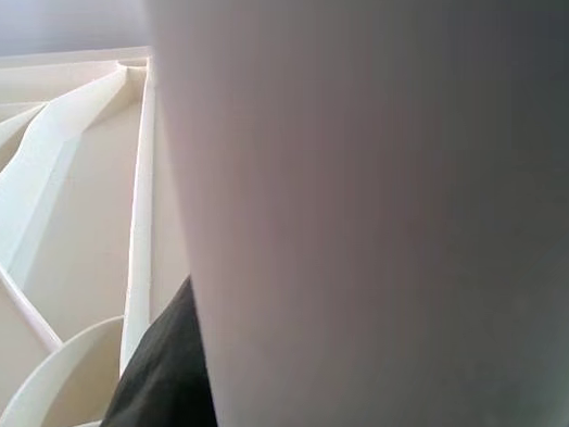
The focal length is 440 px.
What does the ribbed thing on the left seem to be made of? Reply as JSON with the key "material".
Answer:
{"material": "plastic"}
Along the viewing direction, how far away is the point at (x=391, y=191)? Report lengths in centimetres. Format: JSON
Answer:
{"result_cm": 5.0}
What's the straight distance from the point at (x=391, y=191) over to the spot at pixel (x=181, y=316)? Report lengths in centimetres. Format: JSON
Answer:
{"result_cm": 4.0}
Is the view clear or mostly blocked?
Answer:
The view is mostly blocked.
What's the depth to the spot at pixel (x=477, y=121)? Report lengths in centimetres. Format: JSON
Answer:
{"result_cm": 4.5}
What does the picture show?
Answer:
A large, blurry grey surface blocks most of the view, with a cream-coloured ribbed structure and a dark shape visible on the left.
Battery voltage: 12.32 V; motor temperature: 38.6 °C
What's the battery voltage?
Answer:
The battery voltage is 12.32 V.
